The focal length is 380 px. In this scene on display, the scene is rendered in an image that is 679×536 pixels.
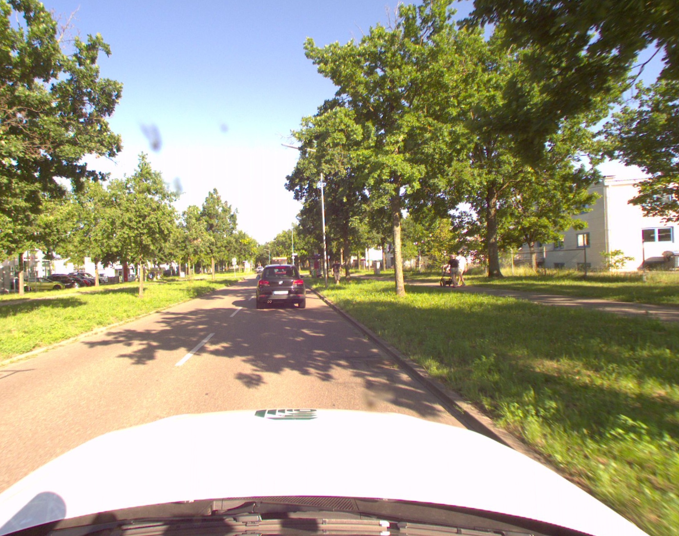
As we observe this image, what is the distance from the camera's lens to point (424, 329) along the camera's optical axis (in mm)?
7833

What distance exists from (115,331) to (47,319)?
413cm

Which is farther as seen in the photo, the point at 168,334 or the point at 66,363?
the point at 168,334

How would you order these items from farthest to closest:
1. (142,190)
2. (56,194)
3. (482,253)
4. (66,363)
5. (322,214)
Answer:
1. (482,253)
2. (322,214)
3. (142,190)
4. (56,194)
5. (66,363)

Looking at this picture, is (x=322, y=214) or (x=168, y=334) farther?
(x=322, y=214)

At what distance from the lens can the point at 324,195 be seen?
24.4m

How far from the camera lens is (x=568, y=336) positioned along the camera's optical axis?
7.22 metres

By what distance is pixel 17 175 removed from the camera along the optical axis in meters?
9.43

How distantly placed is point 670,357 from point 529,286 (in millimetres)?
11663

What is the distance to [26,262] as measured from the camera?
95.5 ft

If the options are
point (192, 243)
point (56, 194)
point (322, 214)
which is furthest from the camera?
point (192, 243)

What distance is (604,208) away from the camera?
32.0 meters

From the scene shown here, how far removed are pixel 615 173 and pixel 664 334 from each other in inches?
1190

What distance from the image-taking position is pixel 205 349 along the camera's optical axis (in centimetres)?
693

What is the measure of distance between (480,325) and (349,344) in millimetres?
3099

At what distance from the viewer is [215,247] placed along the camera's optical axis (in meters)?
41.8

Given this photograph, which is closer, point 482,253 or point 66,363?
point 66,363

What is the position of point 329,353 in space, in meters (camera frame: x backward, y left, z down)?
(-6.83, 0.24, 1.51)

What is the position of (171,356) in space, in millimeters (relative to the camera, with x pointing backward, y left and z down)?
(-6382, 3022, 1566)

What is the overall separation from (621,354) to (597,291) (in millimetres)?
9626

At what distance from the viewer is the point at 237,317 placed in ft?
37.8

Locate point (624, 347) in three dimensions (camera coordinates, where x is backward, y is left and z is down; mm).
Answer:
(-6179, -3999, 1120)

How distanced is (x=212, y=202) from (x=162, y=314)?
3045 cm
